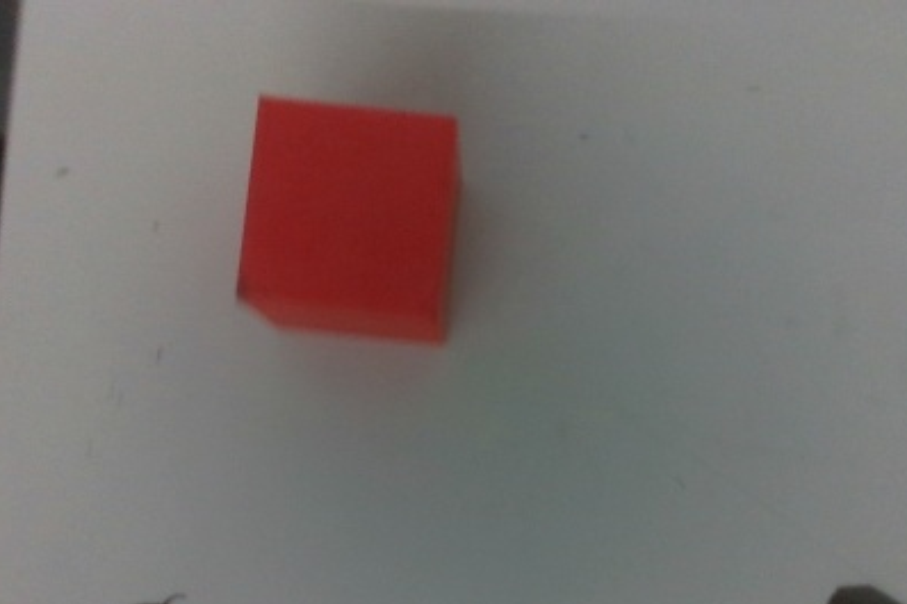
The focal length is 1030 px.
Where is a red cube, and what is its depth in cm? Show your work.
Location: (349, 217)
Edge pixels: (248, 209), (454, 231)
Span in the image = √((454 − 248)² + (231 − 209)²) = 207 px
Actual span ≈ 5.2 cm
Depth = focal length × actual span ÷ span in the image = 1030 × 5.2 ÷ 207 = 25.9 cm
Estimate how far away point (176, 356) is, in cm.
30.7
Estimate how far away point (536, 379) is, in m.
0.307
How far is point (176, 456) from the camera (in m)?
0.305
